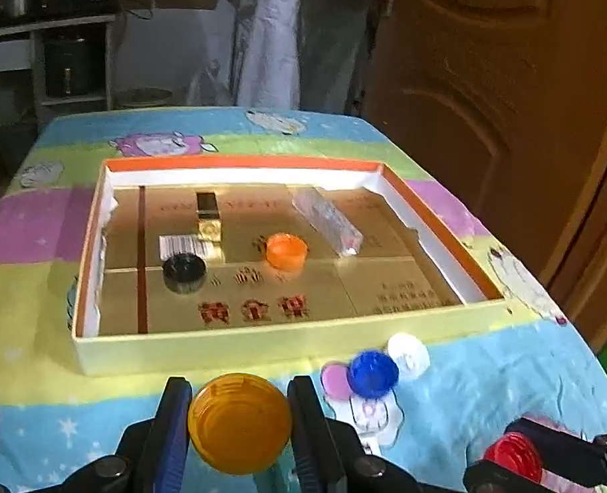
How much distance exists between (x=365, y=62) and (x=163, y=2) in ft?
3.97

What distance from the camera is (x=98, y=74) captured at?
1.49 m

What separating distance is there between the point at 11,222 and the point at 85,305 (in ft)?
0.53

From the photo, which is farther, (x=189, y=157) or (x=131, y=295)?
(x=189, y=157)

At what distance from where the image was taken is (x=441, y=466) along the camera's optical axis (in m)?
0.20

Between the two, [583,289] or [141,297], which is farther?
[583,289]

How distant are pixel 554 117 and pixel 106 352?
72.8 centimetres

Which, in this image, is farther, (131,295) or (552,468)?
(131,295)

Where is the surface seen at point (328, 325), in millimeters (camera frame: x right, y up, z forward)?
(14, -44, 228)

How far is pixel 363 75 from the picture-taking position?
1257 millimetres

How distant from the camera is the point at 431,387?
0.24 meters

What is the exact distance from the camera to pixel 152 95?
180.2 cm

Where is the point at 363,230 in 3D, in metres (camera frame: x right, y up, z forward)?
(0.055, 0.015, 0.374)

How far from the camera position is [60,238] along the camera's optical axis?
29.2 cm

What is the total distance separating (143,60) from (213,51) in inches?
14.87

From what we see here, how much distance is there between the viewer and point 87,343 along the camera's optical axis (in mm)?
182

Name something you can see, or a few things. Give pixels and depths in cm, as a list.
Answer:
- yellow-orange bottle cap [240, 424]: 10.5 cm
- black cap [185, 272]: 26.6 cm
- orange cap [286, 251]: 30.7 cm
- shallow cardboard box [280, 334]: 22.1 cm

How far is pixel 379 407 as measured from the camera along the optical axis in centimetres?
22.5
